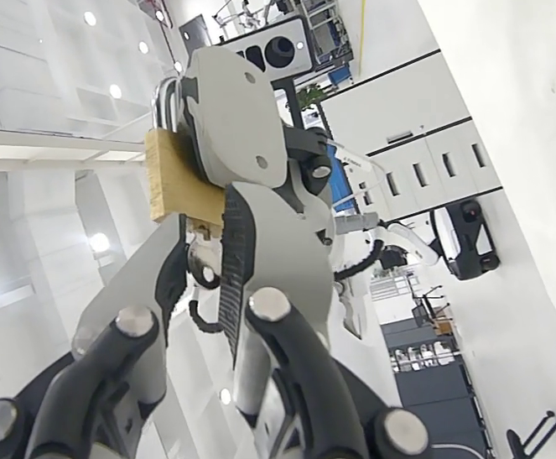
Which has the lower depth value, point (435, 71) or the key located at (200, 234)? The key located at (200, 234).
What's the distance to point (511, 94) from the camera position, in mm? ~445 millimeters.
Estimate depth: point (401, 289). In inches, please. ~266.2 inches.
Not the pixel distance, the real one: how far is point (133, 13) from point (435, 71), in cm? ~643.8 centimeters.
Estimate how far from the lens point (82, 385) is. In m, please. ~0.074 meters.
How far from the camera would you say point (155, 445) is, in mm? ~4346 millimeters.
